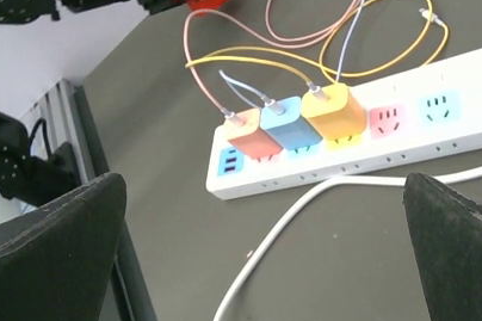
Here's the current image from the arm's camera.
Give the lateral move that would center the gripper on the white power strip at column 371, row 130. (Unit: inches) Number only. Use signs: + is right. 3
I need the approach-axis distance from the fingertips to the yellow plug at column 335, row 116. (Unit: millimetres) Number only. 171
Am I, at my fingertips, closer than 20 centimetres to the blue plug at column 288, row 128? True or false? false
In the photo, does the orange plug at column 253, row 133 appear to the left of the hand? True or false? true
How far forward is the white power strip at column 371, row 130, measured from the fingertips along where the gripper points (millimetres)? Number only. 171
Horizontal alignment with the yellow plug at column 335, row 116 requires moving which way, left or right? right
